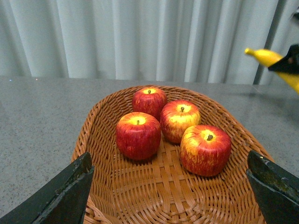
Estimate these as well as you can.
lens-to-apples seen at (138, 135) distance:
10.0 inches
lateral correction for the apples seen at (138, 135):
left
